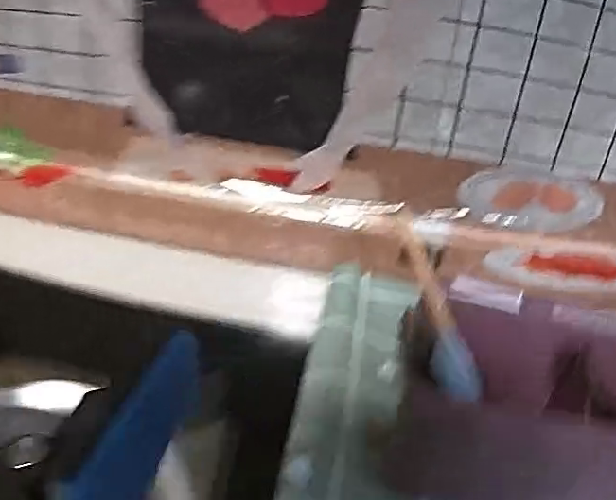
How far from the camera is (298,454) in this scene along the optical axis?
0.333 metres

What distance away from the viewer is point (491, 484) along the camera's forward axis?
0.964 ft

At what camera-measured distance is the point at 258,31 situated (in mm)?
379

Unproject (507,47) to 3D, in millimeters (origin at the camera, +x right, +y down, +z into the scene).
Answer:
(132, -135, 357)

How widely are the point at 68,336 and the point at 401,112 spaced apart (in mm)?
291

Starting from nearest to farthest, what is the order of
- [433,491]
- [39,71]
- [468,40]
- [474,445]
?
[474,445] < [433,491] < [468,40] < [39,71]

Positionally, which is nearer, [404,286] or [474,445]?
[474,445]

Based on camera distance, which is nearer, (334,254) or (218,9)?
(218,9)

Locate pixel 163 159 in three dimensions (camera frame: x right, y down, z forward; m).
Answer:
(-0.118, -0.069, 0.455)

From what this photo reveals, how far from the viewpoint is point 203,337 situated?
0.411 metres

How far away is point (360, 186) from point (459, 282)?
14.1 cm

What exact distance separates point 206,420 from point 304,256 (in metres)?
0.175

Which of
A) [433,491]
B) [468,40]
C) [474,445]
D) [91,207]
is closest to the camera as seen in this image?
[474,445]

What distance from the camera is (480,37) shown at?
355 millimetres

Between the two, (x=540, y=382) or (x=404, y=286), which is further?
(x=404, y=286)

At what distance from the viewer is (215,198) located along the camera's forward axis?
462 mm

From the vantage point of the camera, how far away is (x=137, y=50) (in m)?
0.401

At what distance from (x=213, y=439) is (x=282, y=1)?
11.11 inches

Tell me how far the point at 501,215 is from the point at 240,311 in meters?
0.215

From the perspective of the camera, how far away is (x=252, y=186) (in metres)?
0.457

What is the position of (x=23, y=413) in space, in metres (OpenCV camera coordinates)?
(-0.171, 0.101, 0.308)

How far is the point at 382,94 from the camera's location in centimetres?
39.3

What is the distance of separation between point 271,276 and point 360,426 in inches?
6.22
